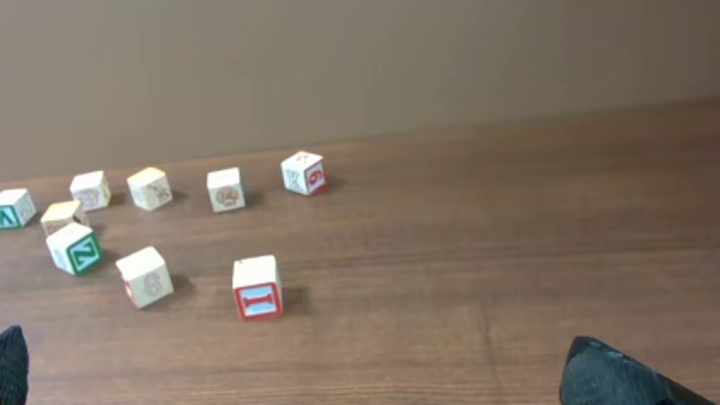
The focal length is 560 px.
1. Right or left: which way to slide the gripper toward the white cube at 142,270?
left
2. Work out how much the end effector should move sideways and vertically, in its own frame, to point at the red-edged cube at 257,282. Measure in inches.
left: 1.1 in, down: 6.3 in
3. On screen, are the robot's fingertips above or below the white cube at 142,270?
below
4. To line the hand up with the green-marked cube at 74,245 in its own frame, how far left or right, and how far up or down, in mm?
left: 188 mm, down: 188 mm
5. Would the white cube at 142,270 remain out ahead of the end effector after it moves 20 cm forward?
yes
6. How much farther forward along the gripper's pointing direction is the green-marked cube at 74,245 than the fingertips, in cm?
around 32.0 cm
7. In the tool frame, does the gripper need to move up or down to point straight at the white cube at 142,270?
down
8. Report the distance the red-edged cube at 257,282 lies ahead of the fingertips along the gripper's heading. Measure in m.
around 0.234 m
